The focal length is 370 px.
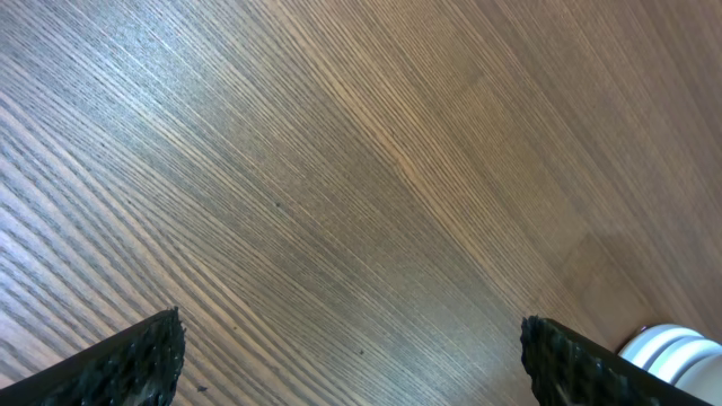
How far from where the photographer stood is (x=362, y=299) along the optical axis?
0.765 ft

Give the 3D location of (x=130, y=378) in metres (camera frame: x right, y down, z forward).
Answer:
(-0.048, 0.036, 0.075)

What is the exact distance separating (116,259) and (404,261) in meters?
0.163

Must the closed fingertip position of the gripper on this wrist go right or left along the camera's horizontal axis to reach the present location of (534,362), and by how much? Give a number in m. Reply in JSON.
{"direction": "right", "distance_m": 0.046}

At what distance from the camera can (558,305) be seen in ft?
0.969

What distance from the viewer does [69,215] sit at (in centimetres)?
17.6

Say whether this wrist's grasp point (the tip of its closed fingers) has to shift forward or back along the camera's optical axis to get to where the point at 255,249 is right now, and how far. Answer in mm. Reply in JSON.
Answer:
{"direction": "forward", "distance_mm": 113}

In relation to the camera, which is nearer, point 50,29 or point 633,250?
point 50,29

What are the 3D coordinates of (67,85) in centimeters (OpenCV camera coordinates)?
(-14.2, -5.7, 17.4)

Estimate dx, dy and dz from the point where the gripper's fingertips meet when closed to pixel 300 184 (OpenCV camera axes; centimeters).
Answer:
(-3.5, -4.5, 12.1)

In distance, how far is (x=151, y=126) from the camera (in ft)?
0.614

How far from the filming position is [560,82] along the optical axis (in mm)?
288

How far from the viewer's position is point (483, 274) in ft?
0.875

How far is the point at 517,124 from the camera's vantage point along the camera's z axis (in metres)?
0.273

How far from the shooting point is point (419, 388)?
0.251 m

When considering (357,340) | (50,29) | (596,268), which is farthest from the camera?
(596,268)

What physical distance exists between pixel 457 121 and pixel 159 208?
19.3cm

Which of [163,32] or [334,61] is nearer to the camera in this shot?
[163,32]

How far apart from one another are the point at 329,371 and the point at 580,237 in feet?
0.745

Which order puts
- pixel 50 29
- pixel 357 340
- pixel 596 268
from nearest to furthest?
1. pixel 50 29
2. pixel 357 340
3. pixel 596 268

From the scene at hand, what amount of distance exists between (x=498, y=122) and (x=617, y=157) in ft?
0.435

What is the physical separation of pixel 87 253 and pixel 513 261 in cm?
27.0

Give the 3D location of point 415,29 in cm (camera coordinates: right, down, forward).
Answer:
(3.5, -11.4, 24.0)

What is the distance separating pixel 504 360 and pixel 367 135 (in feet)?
0.652

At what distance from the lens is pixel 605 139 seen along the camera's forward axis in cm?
30.8

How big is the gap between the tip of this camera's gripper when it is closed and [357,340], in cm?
14.7
